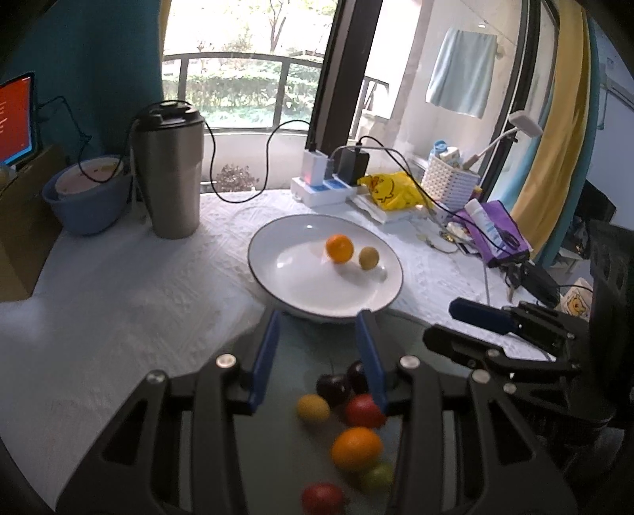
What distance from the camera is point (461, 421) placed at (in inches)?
2.21

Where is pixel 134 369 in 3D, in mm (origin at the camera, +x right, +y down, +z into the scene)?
(-155, 97, 148)

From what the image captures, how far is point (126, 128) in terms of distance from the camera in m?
0.24

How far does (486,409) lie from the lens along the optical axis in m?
0.05

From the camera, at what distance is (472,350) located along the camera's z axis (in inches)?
4.31

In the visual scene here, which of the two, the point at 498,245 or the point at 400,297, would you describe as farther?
the point at 498,245

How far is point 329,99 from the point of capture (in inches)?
16.41

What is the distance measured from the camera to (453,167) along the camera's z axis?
434 mm

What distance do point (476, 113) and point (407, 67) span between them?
908 millimetres

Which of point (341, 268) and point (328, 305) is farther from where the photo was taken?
point (341, 268)

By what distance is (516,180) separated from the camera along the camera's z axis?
0.89 meters

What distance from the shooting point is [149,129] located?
0.18 meters

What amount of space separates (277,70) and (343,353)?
6.417 feet

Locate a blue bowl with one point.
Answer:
(85,198)

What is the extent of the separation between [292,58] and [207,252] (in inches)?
74.06

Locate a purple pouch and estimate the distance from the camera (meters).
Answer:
[501,216], 0.460 meters

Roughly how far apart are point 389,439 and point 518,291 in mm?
373

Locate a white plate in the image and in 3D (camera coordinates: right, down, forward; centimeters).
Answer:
(277,242), at (-4.6, -1.7, 29.8)

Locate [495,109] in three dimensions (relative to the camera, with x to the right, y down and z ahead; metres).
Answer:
(1.128, -0.917, 0.987)

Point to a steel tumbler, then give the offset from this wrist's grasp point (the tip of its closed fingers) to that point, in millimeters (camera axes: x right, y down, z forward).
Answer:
(169, 174), offset (-163, -126, 95)

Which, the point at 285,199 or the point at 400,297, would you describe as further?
the point at 285,199

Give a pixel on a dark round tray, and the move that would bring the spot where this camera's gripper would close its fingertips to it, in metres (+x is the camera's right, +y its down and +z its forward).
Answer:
(309, 341), offset (-0.005, 0.044, 0.084)

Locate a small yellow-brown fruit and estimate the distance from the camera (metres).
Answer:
(369, 258), 0.283 metres
